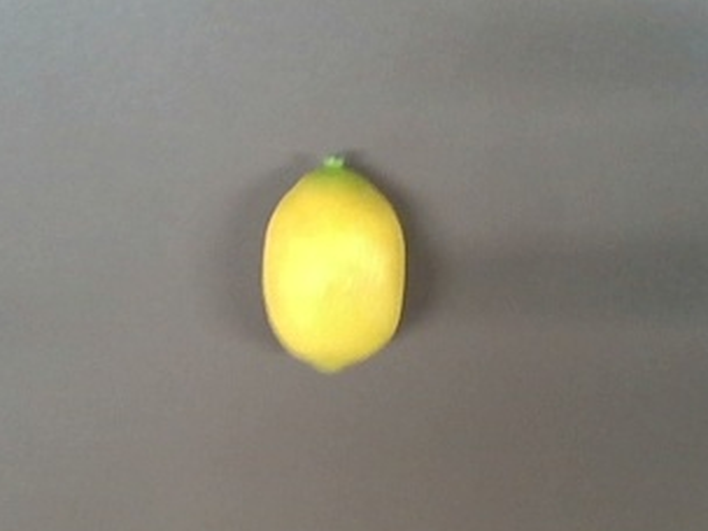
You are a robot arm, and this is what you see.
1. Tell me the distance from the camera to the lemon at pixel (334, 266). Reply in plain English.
377mm, roughly.
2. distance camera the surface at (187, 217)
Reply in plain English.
Roughly 430mm from the viewpoint.
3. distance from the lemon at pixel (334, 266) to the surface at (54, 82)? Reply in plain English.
It's about 155mm.
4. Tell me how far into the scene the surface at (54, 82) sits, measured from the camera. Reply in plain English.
Maybe 413mm.
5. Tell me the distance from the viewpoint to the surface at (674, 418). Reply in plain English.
Looks like 458mm.
